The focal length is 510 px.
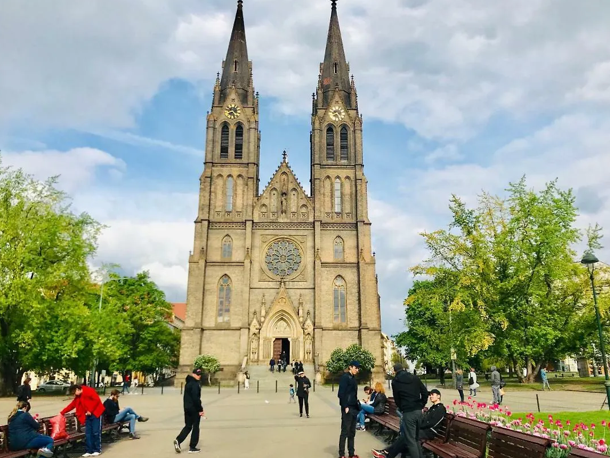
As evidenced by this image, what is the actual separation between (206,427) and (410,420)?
782cm

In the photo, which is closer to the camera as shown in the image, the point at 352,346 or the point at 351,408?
the point at 351,408

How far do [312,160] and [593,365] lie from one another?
36.1m

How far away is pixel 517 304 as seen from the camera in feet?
97.6

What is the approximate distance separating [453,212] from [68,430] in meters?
27.8

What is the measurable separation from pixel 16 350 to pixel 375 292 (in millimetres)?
29014

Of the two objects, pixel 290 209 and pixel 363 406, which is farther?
pixel 290 209

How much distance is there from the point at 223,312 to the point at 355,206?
15992mm

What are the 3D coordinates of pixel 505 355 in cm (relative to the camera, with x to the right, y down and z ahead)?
(1202, 758, 3017)

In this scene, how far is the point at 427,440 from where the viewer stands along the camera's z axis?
30.3 ft

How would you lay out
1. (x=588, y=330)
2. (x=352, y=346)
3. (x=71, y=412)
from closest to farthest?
1. (x=71, y=412)
2. (x=588, y=330)
3. (x=352, y=346)

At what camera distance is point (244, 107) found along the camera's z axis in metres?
52.1

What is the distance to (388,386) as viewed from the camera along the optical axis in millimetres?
36984

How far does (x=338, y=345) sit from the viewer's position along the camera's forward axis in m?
45.3

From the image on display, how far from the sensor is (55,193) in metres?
31.6

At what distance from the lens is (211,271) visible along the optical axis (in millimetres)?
46922

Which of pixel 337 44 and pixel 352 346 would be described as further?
pixel 337 44

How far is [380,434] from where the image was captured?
1266cm

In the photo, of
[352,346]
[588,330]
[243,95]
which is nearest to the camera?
[588,330]

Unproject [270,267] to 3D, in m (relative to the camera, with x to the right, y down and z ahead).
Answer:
(-3.29, 3.64, 48.11)

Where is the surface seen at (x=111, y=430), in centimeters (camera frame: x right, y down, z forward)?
(-449, 468, 1193)

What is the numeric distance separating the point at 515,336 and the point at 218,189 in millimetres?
30410

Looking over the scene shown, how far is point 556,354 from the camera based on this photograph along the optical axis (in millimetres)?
30377
